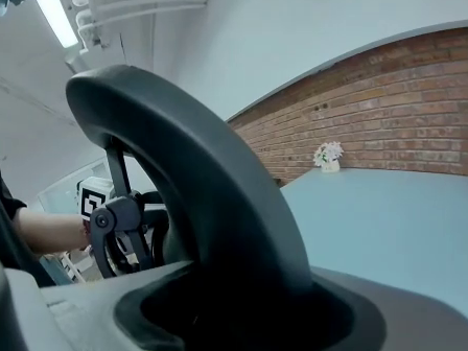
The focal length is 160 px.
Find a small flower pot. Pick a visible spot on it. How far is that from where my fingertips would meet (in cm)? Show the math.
Where the fingertips would meet: at (236, 260), depth ≈ 10.7 cm
Small flower pot: at (329, 157), depth ≈ 95.3 cm
Ahead = object depth − fingertip depth = 95.3 − 10.7 = 84.6 cm
Right of the fingertips ≈ 55.2 cm
Down from the fingertips ≈ -24.4 cm
Distance = √(ahead² + right² + down²) = √(84.6² + 55.2² + (-24.4)²) = 103.9 cm
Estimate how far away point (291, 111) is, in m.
1.205
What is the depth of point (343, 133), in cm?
93.2
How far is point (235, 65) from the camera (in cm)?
131.1
